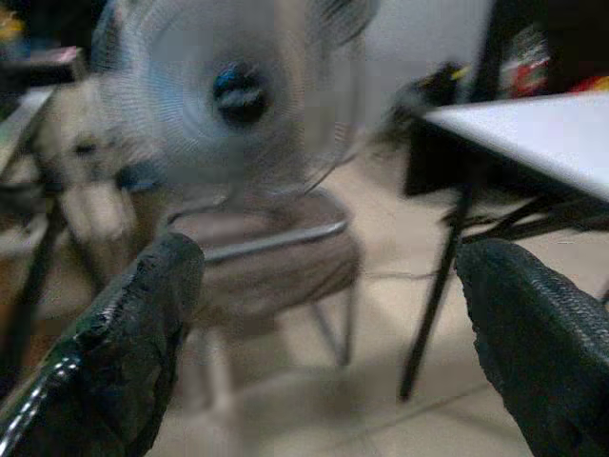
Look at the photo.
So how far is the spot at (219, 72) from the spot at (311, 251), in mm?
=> 369 mm
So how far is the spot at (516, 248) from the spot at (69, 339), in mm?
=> 87 mm
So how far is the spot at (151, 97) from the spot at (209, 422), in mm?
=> 726 mm
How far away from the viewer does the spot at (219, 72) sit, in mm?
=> 658 mm
